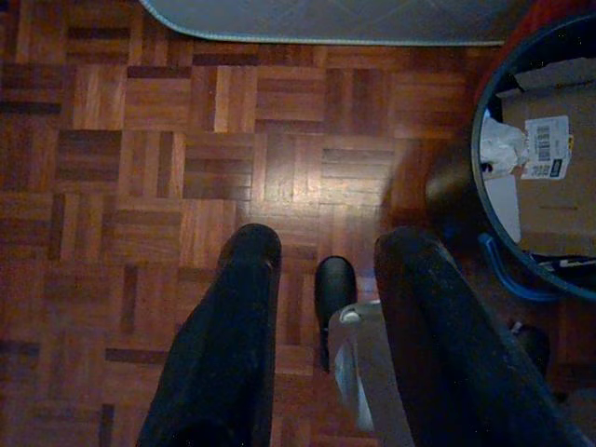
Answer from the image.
Q1. What is the depth value of pixel (173, 128), in cm? Return JSON.
A1. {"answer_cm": 65.6}

Q2. I'd like the distance from the camera to pixel (537, 70). Use cm. Return JSON.
A2. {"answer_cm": 39.5}

Q3. Is it more than 27 centimeters from the camera to pixel (88, 105)? Return JSON.
A3. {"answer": true}

Q4. dist pixel (170, 34) to pixel (27, 222), in cm? Return JSON.
A4. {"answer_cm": 41.8}

Q5. Checking: how far is pixel (170, 34) from my camera right now, in cm? Return JSON.
A5. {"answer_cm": 65.8}

Q6. How far does pixel (27, 222) lie from the point of view of this shot, in cm? Return JSON.
A6. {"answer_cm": 66.7}

Q7. Say the depth of pixel (210, 106). Use cm. Return JSON.
A7. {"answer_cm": 65.3}

Q8. Please report the distance between the lens and pixel (305, 350). Use cm. Return JSON.
A8. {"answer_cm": 63.6}

